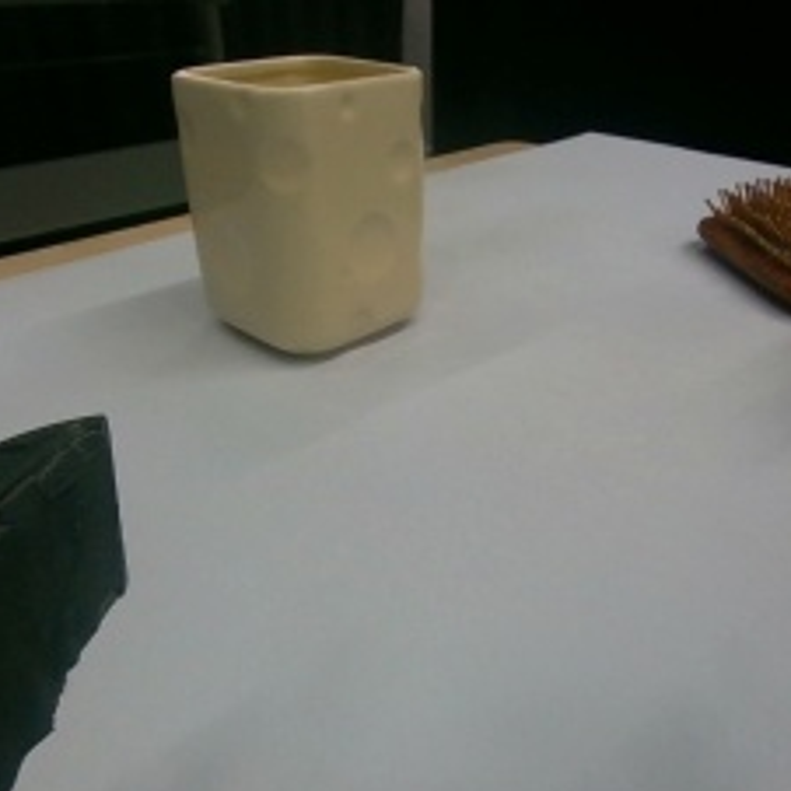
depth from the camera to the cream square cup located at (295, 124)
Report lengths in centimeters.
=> 27.6 cm
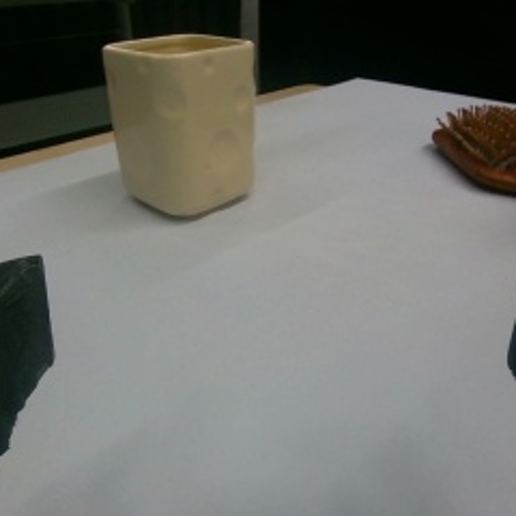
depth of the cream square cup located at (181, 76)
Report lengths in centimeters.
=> 27.9 cm
